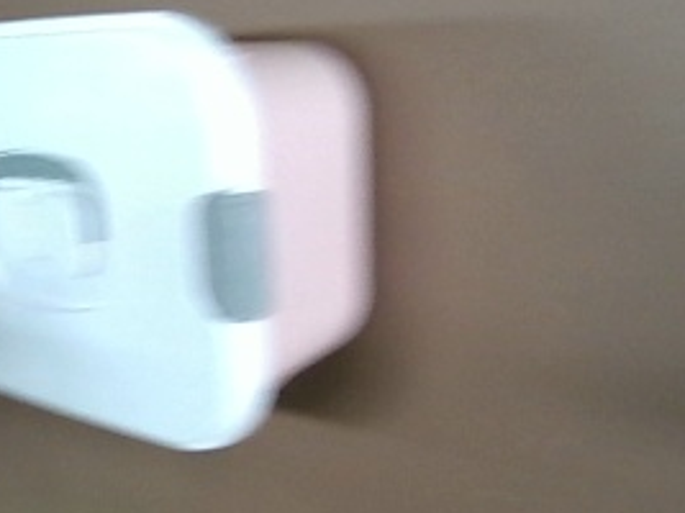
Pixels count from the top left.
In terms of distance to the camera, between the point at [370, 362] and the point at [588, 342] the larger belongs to the point at [370, 362].
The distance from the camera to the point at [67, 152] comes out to 551 mm.
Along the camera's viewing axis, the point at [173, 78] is 490 mm out.
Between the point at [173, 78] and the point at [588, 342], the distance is 266 mm.
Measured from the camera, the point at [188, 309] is 521 mm away.
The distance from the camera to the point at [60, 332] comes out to 595 mm.
